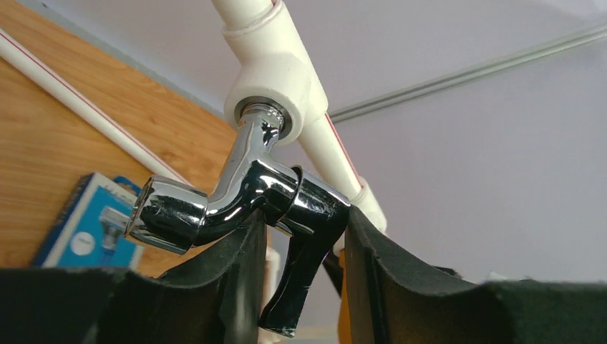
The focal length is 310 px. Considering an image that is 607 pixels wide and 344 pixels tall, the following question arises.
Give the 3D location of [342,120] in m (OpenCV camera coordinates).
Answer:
(0.100, -0.163, 0.933)

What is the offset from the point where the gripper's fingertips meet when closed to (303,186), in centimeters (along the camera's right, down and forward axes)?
(-0.1, -1.3, -2.1)

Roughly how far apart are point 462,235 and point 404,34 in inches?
19.29

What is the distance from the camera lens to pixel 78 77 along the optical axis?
0.463 meters

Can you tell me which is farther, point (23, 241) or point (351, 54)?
point (351, 54)

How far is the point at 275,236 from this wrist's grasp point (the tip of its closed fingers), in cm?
78.6

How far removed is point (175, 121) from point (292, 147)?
16.26 inches

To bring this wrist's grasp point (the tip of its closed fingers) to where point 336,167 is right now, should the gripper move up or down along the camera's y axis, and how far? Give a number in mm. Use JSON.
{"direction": "up", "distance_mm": 23}

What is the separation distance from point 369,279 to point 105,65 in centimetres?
59.9

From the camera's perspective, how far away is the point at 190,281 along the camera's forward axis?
65 mm

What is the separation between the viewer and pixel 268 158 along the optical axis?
12.9 cm

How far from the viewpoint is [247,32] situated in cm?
13.9

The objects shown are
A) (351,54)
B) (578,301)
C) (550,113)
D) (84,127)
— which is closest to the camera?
(578,301)

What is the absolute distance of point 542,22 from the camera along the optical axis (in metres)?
0.674

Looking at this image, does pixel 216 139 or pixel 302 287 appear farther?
pixel 216 139

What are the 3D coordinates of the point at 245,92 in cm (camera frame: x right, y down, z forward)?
(-2.8, -3.7, 13.7)

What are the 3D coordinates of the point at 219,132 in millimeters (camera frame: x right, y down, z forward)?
(-225, -105, 775)

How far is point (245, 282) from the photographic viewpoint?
82mm

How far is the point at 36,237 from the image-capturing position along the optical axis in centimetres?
36.5

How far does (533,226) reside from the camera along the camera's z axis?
70.3 centimetres

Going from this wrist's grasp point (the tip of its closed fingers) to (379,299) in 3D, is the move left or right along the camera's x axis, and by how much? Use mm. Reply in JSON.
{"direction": "right", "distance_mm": 18}

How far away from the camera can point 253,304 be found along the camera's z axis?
0.307ft

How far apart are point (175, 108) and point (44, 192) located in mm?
312

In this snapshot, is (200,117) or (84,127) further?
(200,117)

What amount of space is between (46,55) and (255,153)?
1.585 ft

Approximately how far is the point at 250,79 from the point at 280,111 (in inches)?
0.76

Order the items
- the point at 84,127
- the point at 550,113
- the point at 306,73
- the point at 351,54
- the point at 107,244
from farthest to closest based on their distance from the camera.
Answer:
the point at 550,113
the point at 351,54
the point at 84,127
the point at 107,244
the point at 306,73
